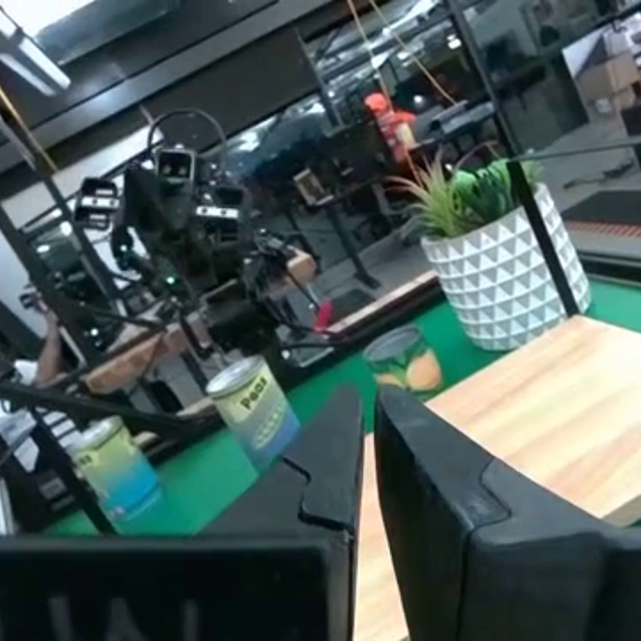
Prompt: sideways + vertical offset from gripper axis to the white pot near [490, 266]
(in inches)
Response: 5.6 right; 3.4 down

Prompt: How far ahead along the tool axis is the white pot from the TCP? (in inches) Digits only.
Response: 16.3

